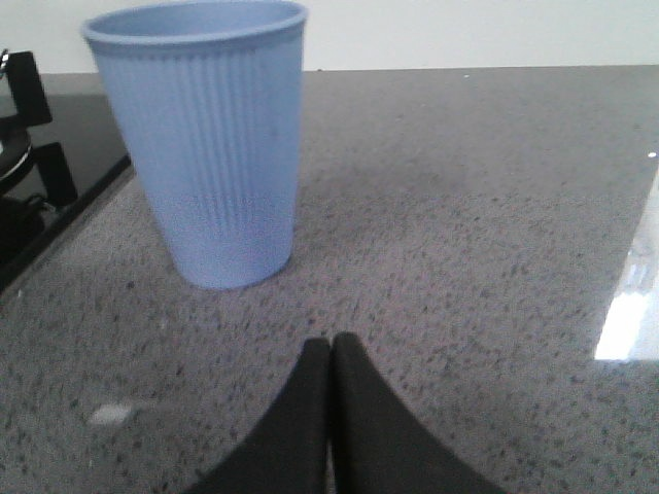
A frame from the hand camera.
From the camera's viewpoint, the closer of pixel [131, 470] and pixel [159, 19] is pixel [131, 470].
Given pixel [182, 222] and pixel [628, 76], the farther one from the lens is pixel [628, 76].
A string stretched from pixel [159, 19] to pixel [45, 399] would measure 0.163 metres.
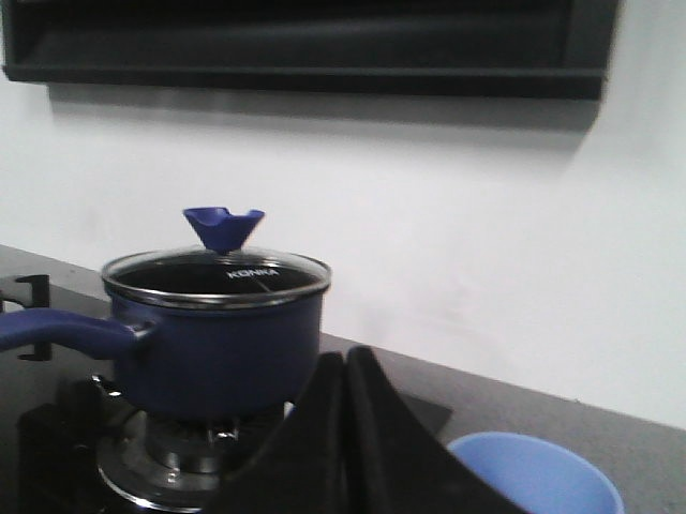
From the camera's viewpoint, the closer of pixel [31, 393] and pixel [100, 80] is pixel [31, 393].
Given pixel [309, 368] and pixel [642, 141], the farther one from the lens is pixel [642, 141].
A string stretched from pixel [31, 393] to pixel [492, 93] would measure 0.516 metres.
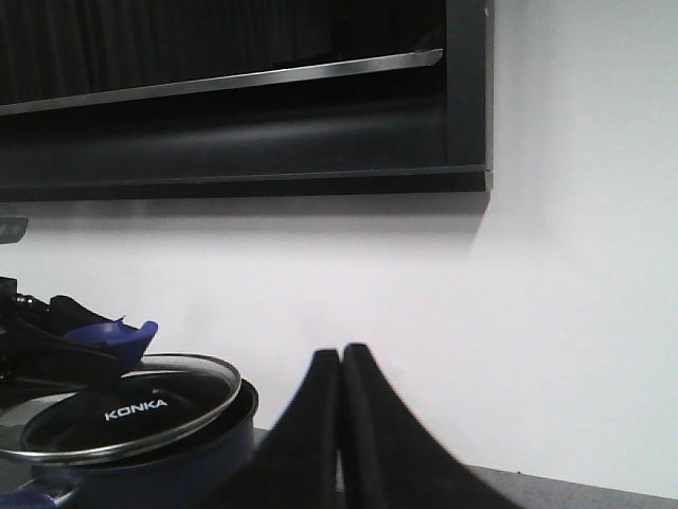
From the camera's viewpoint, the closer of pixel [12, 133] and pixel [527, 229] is pixel [527, 229].
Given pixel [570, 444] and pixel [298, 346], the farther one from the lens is pixel [298, 346].
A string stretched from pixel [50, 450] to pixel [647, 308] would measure 0.509 metres.
